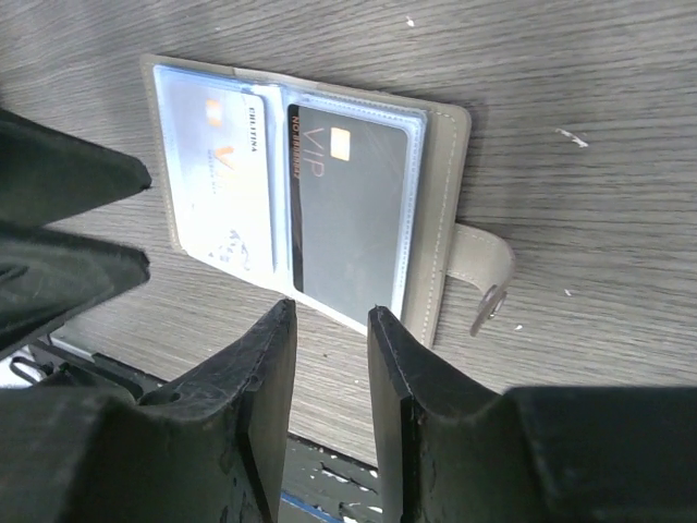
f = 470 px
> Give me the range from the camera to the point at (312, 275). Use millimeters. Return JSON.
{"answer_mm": 204}
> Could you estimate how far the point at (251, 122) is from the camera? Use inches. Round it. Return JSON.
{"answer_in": 7}
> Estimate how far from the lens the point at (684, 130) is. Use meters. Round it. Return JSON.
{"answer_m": 0.12}
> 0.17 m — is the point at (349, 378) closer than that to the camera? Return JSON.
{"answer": false}
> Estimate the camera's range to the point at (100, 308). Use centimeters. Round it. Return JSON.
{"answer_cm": 37}
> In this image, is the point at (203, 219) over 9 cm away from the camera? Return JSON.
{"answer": true}
